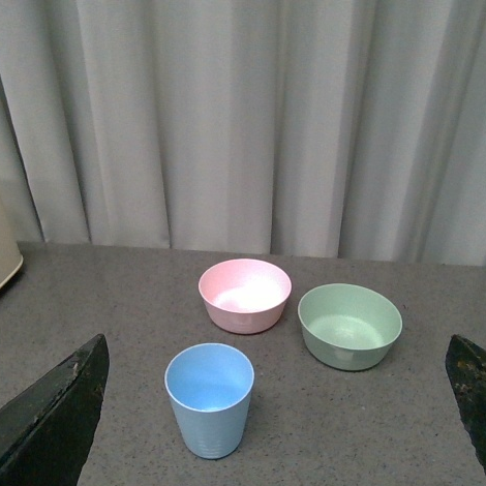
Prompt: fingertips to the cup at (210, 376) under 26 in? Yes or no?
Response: Yes

